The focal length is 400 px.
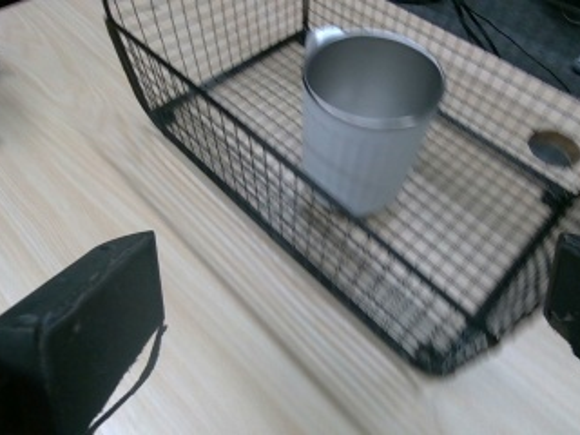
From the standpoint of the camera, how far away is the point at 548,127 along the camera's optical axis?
0.358 metres

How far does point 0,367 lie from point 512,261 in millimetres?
306

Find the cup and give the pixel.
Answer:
[368,118]

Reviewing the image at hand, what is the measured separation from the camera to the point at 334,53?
0.828 ft

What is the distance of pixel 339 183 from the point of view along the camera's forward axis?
260 millimetres

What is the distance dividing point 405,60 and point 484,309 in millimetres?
174

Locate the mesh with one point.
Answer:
(232, 136)

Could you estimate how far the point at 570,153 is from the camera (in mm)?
340

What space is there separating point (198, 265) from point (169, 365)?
0.070 metres

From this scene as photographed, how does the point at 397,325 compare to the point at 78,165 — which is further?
the point at 78,165

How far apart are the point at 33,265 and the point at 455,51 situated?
41.2 cm

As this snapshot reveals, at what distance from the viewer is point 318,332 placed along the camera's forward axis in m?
0.263

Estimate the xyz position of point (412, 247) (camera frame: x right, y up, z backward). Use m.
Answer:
(0.093, -0.023, -0.293)

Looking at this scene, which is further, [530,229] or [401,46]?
[530,229]

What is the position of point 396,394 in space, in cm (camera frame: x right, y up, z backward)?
(6.6, -11.0, -24.0)

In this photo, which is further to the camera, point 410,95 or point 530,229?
point 530,229

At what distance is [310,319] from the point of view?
10.53 inches

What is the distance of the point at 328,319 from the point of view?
267 mm

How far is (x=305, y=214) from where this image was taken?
31.0cm
